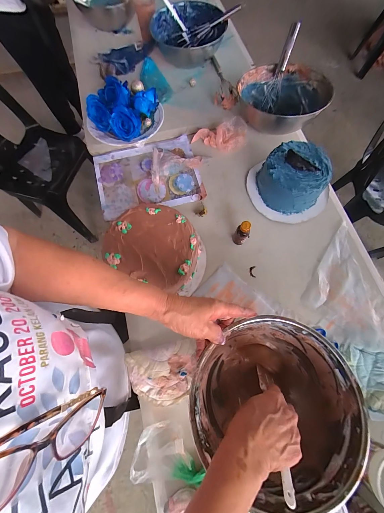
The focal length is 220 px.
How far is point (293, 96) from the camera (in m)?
0.57
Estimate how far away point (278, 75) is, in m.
0.60
